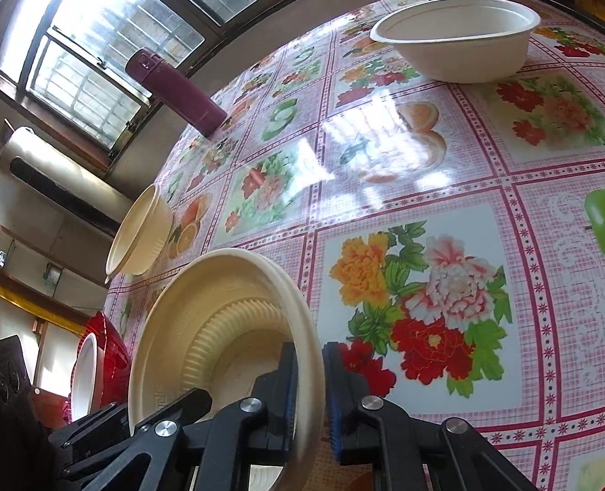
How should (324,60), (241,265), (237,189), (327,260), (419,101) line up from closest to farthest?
(241,265) → (327,260) → (419,101) → (237,189) → (324,60)

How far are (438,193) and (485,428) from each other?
0.392ft

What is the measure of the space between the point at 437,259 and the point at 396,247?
0.076ft

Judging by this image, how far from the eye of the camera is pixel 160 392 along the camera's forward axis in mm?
144

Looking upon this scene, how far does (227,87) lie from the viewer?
0.618 metres

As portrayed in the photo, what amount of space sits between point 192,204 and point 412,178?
0.280 meters

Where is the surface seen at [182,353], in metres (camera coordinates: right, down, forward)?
(-0.079, 0.068, 0.159)

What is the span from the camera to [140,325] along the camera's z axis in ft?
0.905

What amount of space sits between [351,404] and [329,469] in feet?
0.189

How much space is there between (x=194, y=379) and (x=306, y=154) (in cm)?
19.7

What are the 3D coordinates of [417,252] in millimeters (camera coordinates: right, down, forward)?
(57, 3, 130)

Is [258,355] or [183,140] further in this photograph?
[183,140]

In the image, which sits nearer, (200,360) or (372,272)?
(372,272)

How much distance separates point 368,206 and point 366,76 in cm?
18.5

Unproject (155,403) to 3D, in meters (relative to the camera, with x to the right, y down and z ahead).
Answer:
(-0.096, 0.097, 0.138)

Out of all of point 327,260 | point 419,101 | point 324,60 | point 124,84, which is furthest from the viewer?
point 124,84

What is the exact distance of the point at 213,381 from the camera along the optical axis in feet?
0.528

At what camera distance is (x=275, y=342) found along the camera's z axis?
0.145m

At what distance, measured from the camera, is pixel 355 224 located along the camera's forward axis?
6.40 inches

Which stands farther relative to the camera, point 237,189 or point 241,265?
point 237,189

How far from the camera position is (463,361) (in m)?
0.091

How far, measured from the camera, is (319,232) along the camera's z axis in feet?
0.579

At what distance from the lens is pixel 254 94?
46.0cm
